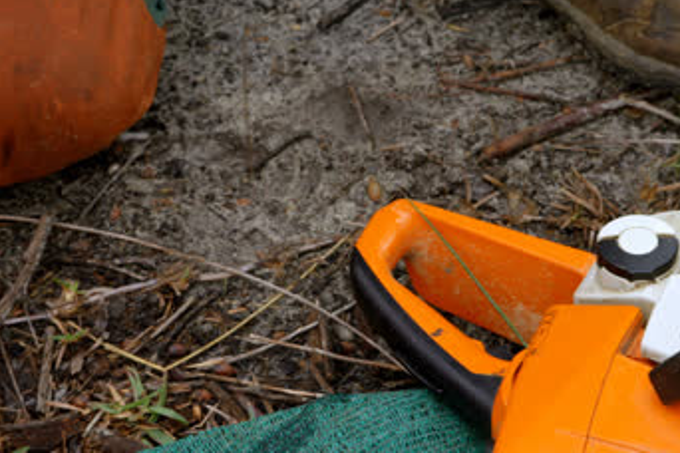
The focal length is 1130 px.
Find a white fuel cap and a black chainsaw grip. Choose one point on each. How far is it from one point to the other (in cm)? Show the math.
White fuel cap: at (637, 247), depth ~ 54.8 cm
Black chainsaw grip: at (422, 348), depth ~ 63.2 cm
Gap in the image plane ~ 11.2 cm
Depth gap = 63.2 - 54.8 = 8.4 cm
Straight-line distance = sqrt(gap in the image plane**2 + depth gap**2) = sqrt(11.2**2 + 8.4**2) = 14.0 cm
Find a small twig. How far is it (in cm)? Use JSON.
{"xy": [185, 255], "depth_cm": 75.6}
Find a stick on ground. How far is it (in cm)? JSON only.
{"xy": [14, 287], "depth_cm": 73.3}
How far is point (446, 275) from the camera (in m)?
0.673
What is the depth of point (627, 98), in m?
0.843
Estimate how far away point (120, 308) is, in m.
0.732
